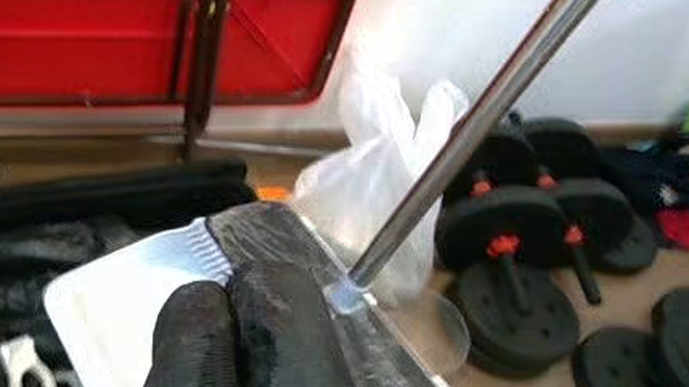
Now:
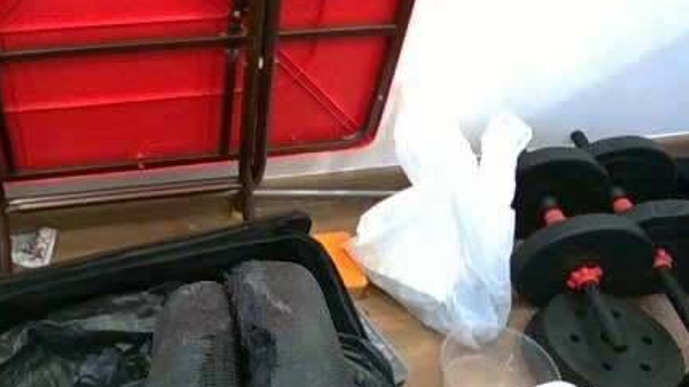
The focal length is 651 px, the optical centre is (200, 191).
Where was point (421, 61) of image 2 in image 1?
[372, 26]
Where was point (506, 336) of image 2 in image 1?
[425, 296]
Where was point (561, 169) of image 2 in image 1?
[494, 144]
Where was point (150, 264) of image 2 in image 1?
[84, 195]
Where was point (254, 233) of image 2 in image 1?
[190, 175]
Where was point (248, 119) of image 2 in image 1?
[195, 65]
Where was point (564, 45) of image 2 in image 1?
[509, 24]
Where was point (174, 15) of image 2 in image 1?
out of view
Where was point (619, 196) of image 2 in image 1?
[543, 173]
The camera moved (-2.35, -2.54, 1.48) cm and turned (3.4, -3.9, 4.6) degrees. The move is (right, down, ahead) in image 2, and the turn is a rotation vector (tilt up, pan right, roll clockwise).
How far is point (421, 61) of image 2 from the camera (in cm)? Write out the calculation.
Match in image 1: (372, 26)
Lens distortion: small
Corrected for the turn = (372, 26) rotated by (-3.4, 3.9, -4.6) degrees = (405, 49)
Shift in x = 405 − 421 = -16 px
Pixels from centre = 405 − 200 = 205 px
Depth = (focal length × move right − pixels from centre × move ahead) / shift = (651 × (-2.35) − 205 × 1.48) / (-16) = (-1529.85 − 303.4) / (-16) = -1833.25 / (-16) = 114.6 cm
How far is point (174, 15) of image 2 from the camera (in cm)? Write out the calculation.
Match in image 1: out of view, so can't triangulate
Depth ≈ 89.0 cm
